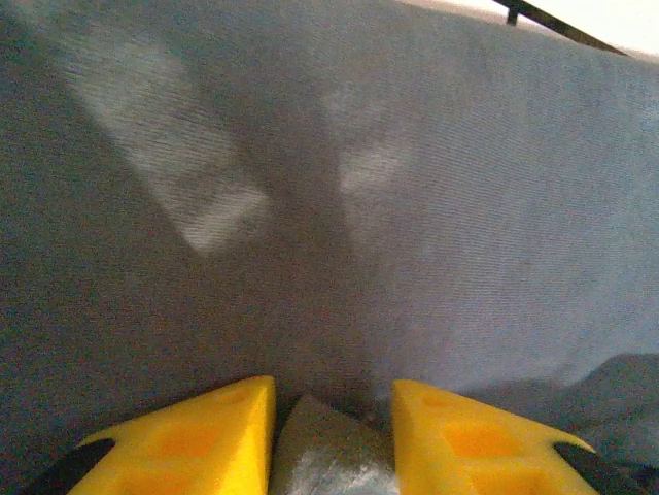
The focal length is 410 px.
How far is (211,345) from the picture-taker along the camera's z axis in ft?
0.294

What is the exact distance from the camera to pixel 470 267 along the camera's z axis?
11.9 cm

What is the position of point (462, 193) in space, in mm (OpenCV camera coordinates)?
(38, -16, 115)

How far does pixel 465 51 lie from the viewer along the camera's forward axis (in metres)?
0.109

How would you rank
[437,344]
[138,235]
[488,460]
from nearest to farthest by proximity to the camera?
[488,460], [138,235], [437,344]

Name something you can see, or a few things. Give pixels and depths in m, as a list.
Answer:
- t-shirt (412, 206): 0.108 m

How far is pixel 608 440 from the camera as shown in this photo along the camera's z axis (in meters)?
0.156

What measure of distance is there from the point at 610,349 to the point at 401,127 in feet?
0.402

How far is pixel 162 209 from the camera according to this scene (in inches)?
3.26

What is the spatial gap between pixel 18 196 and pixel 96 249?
1.6 cm

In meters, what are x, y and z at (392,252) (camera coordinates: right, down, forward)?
(0.017, 0.001, 0.107)

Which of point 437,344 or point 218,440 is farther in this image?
point 437,344

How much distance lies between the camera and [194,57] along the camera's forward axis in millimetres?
82

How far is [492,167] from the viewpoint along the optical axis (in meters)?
0.118

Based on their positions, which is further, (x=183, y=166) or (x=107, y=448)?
(x=183, y=166)

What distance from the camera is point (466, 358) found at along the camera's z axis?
123 mm

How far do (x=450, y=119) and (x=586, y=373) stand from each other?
0.358 feet

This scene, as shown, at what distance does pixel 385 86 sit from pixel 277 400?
0.081 metres
